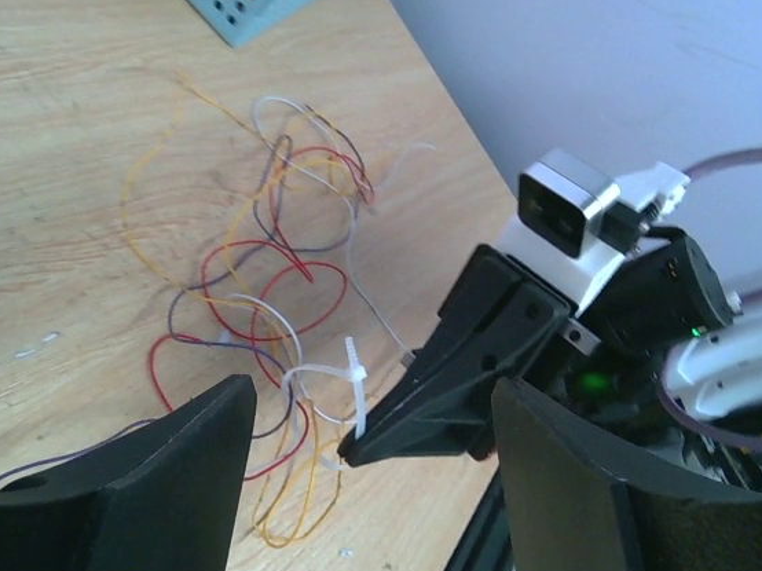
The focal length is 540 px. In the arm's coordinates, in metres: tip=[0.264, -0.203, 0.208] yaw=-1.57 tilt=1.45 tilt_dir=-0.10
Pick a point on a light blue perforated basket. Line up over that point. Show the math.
Light blue perforated basket: at (237, 18)
Where the gripper would land: (116, 513)
Error right in the image ≈ -0.007 m (measured parallel to the ground, though from here the point appears right of the landing spot)
Error up in the image ≈ 0.400 m
Image right, in the arm's axes = (cos(yaw), sin(yaw)) = (cos(-1.57), sin(-1.57)) = (0.001, -1.000)
Image up, in the arm's axes = (-sin(yaw), cos(yaw)) = (1.000, 0.001)
Move = error right × image right + error up × image up = -0.007 × (0.001, -1.000) + 0.400 × (1.000, 0.001) = (0.400, 0.007) m
Goal = tip + move = (0.264, -0.203) + (0.400, 0.007) = (0.664, -0.196) m
Length of the move = √(0.400² + 0.007²) = 0.400 m
Lined up already (within 0.02 m)? 0.400 ≥ 0.02, so no
